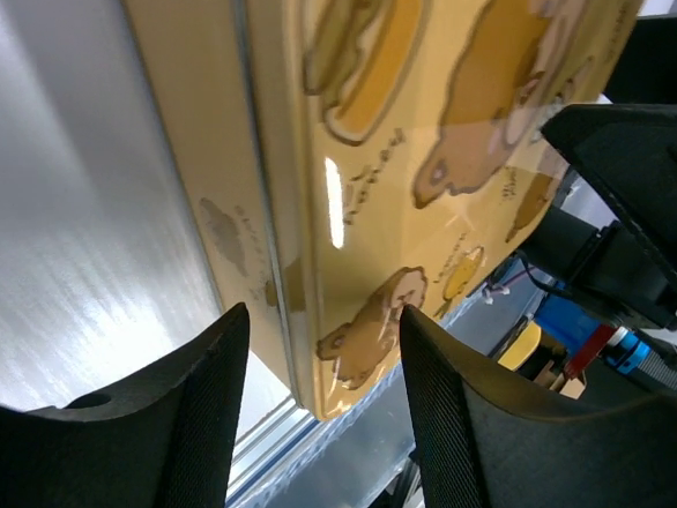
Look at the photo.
(1) Need the closer of the spot at pixel 564,413 and the spot at pixel 231,432 to the camera. Return JSON.
Solution: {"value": "spot at pixel 564,413"}
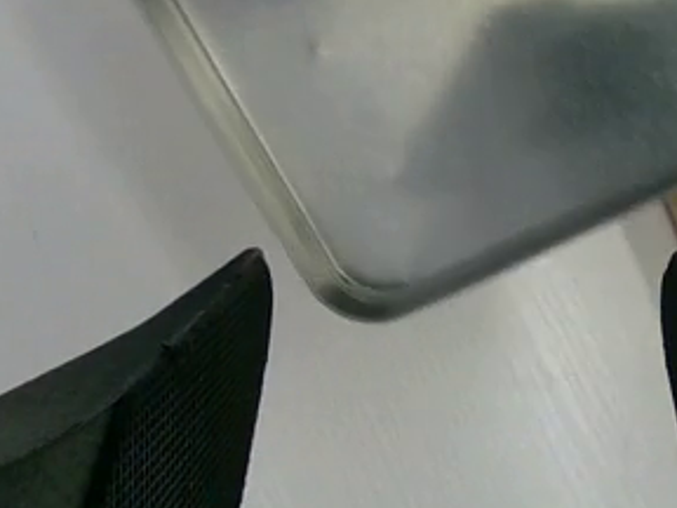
(2) Need the closer of the spot at pixel 153,151 and the spot at pixel 217,1 to the camera. Return JSON.
Solution: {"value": "spot at pixel 217,1"}
